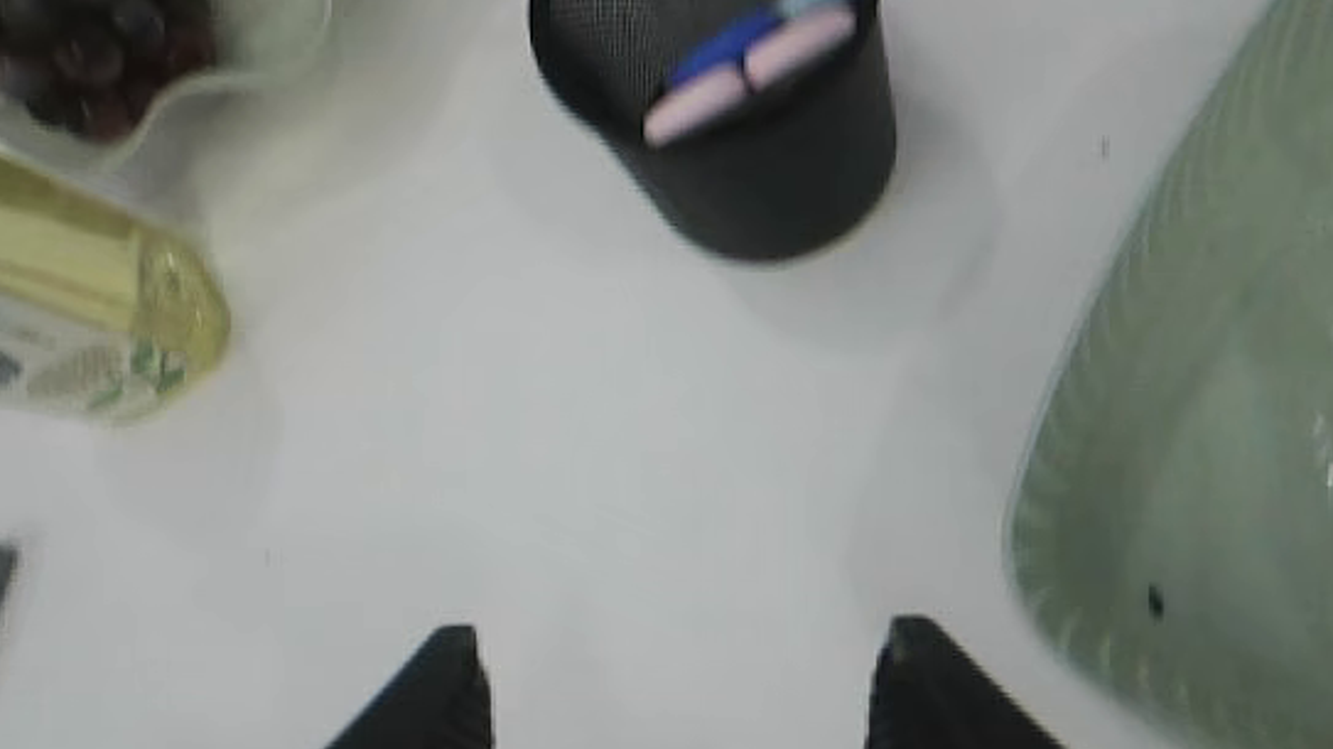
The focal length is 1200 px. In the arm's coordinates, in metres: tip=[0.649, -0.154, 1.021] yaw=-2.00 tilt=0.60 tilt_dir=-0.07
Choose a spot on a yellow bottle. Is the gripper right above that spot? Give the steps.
Yellow bottle: at (42, 300)
Where the gripper would land: (845, 595)
Gap right in the image ≈ -0.205 m
Gap up in the image ≈ 0.081 m
Image right, in the arm's axes = (cos(yaw), sin(yaw)) = (cos(-2.00), sin(-2.00)) = (-0.416, -0.909)
Image up, in the arm's axes = (-sin(yaw), cos(yaw)) = (0.909, -0.416)
Move = gap right × image right + gap up × image up = -0.205 × (-0.416, -0.909) + 0.081 × (0.909, -0.416) = (0.159, 0.153) m
Target = tip + move = (0.649, -0.154) + (0.159, 0.153) = (0.808, -0.001) m
Distance to move = √(0.159² + 0.153²) = 0.221 m
Lined up (within 0.02 m)? 0.221 ≥ 0.02, so no
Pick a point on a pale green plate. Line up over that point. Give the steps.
Pale green plate: at (1236, 524)
Where the gripper would land: (845, 595)
Gap right in the image ≈ 0.104 m
Gap up in the image ≈ 0.019 m
Image right, in the arm's axes = (cos(yaw), sin(yaw)) = (cos(-2.00), sin(-2.00)) = (-0.416, -0.909)
Image up, in the arm's axes = (-sin(yaw), cos(yaw)) = (0.909, -0.416)
Move = gap right × image right + gap up × image up = 0.104 × (-0.416, -0.909) + 0.019 × (0.909, -0.416) = (-0.026, -0.102) m
Target = tip + move = (0.649, -0.154) + (-0.026, -0.102) = (0.623, -0.256) m
Distance to move = √((-0.026)² + (-0.102)²) = 0.105 m
Already lined up (within 0.02 m)? 0.105 ≥ 0.02, so no
